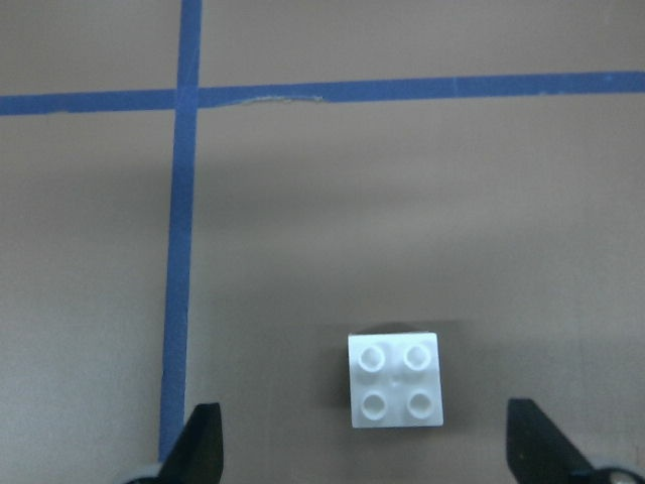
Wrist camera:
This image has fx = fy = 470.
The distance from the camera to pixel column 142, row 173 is two hundred six millimetres.
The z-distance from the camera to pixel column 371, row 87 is two hundred five millimetres.
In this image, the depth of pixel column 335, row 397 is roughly one hundred eighty-five millimetres.
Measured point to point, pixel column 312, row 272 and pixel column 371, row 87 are eighty-five millimetres apart.
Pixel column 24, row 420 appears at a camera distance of one hundred ninety-two millimetres.
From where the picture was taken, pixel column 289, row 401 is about one hundred eighty-six millimetres away.
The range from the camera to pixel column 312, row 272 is one hundred ninety-four millimetres.
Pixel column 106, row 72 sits two hundred sixteen millimetres from the camera.
